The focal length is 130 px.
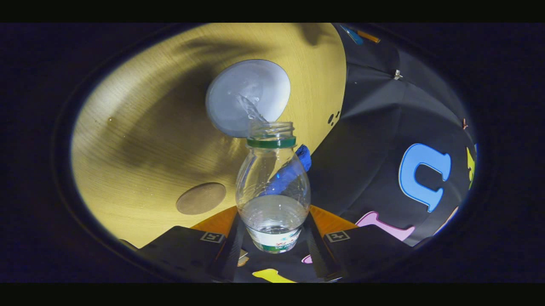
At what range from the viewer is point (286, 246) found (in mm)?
114

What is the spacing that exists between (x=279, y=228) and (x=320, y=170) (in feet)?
1.395

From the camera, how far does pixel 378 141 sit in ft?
1.334

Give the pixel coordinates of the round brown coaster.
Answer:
(201, 198)

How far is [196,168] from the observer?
15.2 cm

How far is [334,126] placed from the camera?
542 mm

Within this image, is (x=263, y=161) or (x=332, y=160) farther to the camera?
(x=332, y=160)

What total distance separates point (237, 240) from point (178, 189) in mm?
124

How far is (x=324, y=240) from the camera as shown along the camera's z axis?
67 millimetres

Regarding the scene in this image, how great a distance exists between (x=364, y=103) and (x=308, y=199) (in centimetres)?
64.4

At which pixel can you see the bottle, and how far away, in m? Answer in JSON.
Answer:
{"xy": [272, 187], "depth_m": 0.091}

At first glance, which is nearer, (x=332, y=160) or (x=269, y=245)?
(x=269, y=245)

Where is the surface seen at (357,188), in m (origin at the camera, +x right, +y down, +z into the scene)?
(0.308, 0.102, 0.379)

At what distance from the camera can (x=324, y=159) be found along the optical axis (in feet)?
1.636

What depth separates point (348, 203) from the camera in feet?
1.205

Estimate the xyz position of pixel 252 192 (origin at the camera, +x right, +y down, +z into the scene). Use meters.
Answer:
(-0.015, 0.025, 0.093)

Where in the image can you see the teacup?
(248, 97)

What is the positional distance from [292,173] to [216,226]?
82 millimetres

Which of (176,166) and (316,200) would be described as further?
(316,200)

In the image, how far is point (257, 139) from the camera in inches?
3.38
